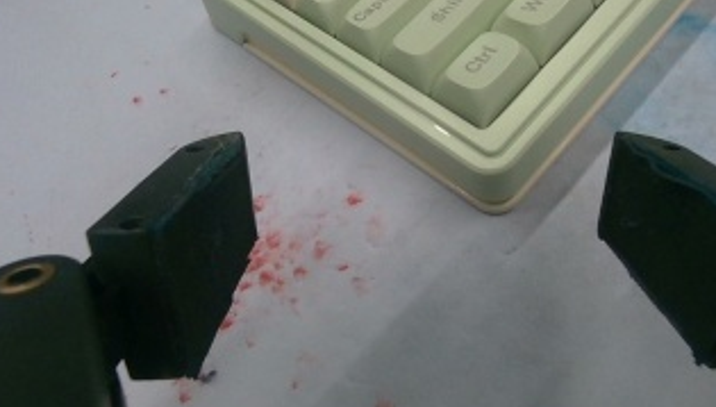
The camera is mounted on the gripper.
From the camera, how far is the surface at x=558, y=258? Tell me briefly.
=> 0.119 metres, roughly.
What distance separates the surface at x=355, y=294 from the camera? Tell me briefly.
=> Somewhere near 0.134 metres.
how far away is the surface at x=176, y=337 from the surface at x=87, y=17
Tell me briefly.
=> Roughly 0.222 metres in a straight line.
Less than 0.1 metres from the camera: is that where the surface at x=176, y=337 is?
=> Yep.
distance from the surface at x=12, y=105 to the surface at x=26, y=135? Tell me briefly.
=> 0.024 metres
